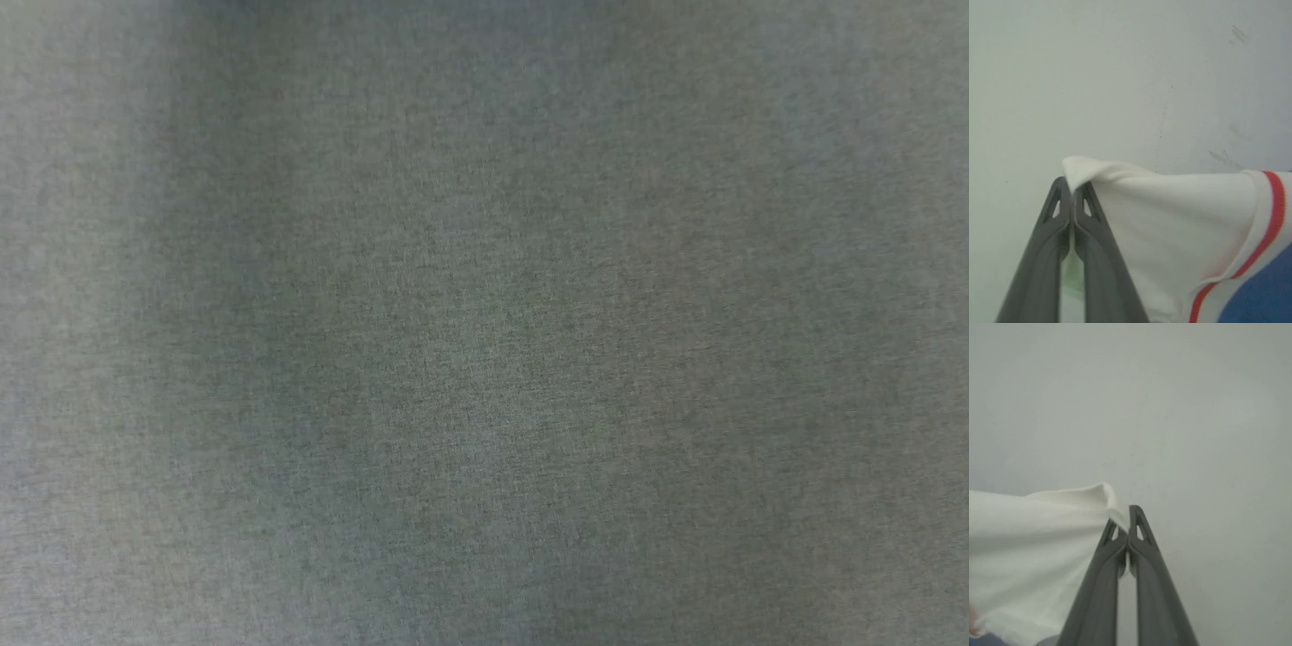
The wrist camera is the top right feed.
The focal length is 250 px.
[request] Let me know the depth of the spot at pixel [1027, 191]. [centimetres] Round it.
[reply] 22 cm
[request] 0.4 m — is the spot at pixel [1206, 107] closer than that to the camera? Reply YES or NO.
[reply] YES
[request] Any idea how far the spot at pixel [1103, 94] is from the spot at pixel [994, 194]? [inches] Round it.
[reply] 6 in
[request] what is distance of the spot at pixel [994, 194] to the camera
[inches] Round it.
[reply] 9 in
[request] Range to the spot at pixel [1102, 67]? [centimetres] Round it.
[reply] 23 cm
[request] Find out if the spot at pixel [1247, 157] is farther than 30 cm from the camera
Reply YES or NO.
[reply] NO
